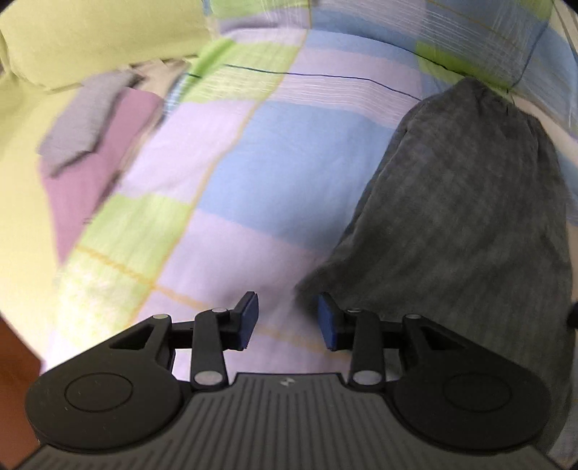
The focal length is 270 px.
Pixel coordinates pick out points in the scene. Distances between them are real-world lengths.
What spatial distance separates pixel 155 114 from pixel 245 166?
165mm

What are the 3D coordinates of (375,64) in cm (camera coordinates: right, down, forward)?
(11.2, -22.8, 28.3)

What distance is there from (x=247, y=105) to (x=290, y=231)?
6.04 inches

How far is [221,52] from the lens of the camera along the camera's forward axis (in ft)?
0.993

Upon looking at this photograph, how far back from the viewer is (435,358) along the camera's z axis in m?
0.064

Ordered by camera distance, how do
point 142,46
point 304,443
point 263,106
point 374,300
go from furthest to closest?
point 142,46
point 263,106
point 374,300
point 304,443

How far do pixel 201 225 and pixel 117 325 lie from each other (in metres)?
0.092

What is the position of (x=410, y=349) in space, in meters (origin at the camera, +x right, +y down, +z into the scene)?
(0.039, 0.035, 0.076)

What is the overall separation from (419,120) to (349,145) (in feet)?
0.269

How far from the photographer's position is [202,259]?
6.68 inches

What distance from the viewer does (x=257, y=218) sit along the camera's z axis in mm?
185

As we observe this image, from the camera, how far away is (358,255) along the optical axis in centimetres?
16.8

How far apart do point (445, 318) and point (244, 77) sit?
0.318m

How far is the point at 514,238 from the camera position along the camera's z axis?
0.176 meters

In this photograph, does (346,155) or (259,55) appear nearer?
(346,155)

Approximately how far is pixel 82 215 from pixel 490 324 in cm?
38.5

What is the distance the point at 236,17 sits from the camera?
0.999 feet

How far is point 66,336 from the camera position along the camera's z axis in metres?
0.142

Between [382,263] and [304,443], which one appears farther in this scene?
[382,263]

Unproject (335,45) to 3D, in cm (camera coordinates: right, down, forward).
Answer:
(6.5, -27.3, 30.3)

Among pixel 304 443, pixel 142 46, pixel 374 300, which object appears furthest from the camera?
pixel 142 46

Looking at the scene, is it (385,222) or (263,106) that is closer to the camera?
(385,222)

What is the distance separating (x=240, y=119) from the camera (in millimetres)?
237
